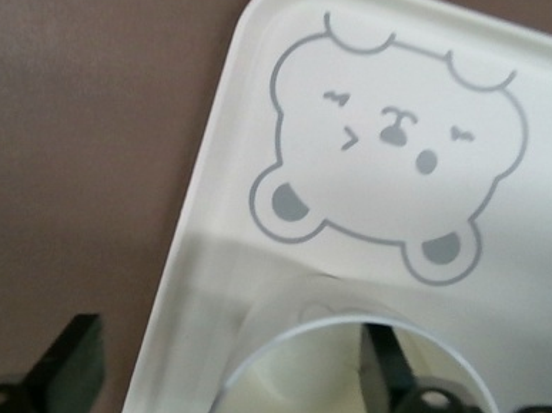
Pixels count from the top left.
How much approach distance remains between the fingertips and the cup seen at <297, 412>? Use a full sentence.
In the pointing direction, the distance still to close between the jaws and the cup seen at <297, 412> is 0.039m.
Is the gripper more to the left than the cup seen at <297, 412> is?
Yes.
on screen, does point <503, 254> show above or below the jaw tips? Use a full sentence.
Point <503, 254> appears above the jaw tips in the shot.
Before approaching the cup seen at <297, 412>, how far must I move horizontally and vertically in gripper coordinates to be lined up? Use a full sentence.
In the end effector's frame, pointing the fingers straight at the cup seen at <297, 412> calls for a shift of 0.022m to the right and 0.041m down.
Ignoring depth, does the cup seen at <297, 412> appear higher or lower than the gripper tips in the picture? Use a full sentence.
In the picture, the cup seen at <297, 412> appears lower than the gripper tips.
